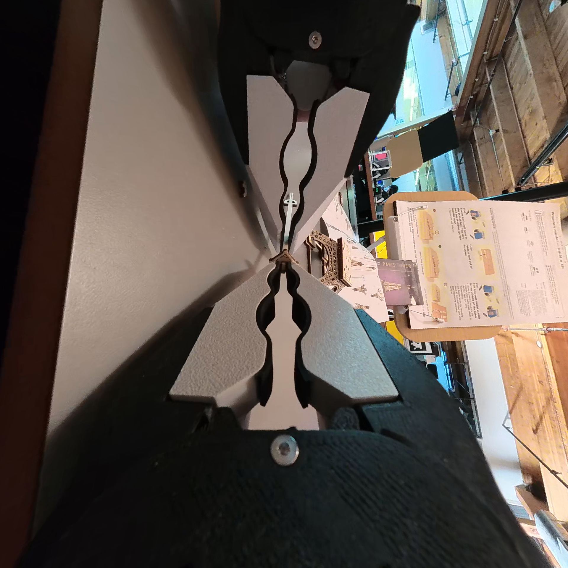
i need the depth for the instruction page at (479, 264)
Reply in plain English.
The distance from the camera to the instruction page at (479, 264) is 20.9 inches.
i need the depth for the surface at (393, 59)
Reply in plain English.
The distance from the camera to the surface at (393, 59) is 4.4 inches.
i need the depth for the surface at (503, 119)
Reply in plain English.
The distance from the camera to the surface at (503, 119) is 188.3 inches.
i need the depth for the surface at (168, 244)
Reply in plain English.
The distance from the camera to the surface at (168, 244) is 3.9 inches.
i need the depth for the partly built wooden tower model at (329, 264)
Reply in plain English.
The distance from the camera to the partly built wooden tower model at (329, 264) is 10.2 inches.
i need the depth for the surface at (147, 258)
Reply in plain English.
The distance from the camera to the surface at (147, 258) is 3.5 inches.
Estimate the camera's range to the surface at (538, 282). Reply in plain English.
Measured from the camera, the surface at (538, 282) is 21.4 inches away.
